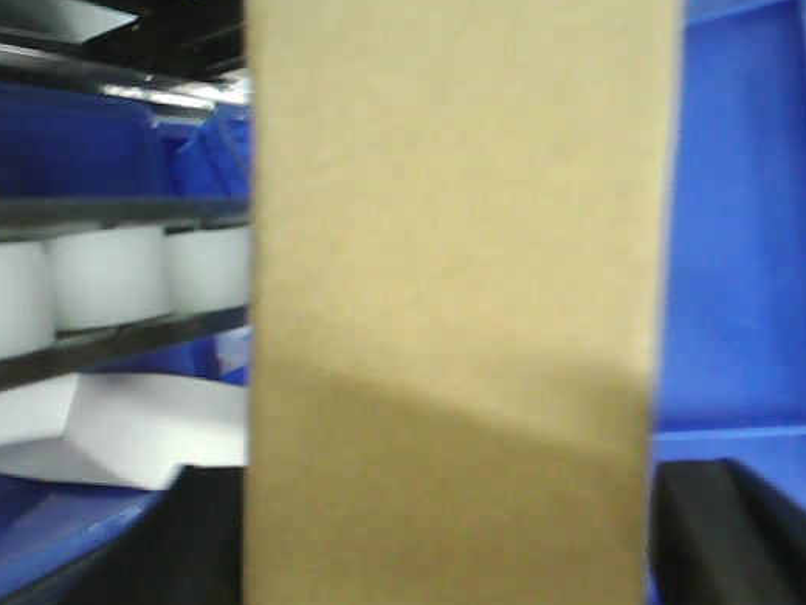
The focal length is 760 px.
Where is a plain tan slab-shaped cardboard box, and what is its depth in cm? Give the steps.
Position in the image: (465, 112)
Edges: (257, 327), (656, 329)
Size in the image = sqrt((656 - 257)^2 + (329 - 327)^2) = 399 px
Actual size ≈ 4.8 cm
Distance = focal length * actual size / size in the image = 760 * 4.8 / 399 = 9.1 cm
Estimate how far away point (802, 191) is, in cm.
24.6
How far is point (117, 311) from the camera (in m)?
0.222
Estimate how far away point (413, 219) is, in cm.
9.2
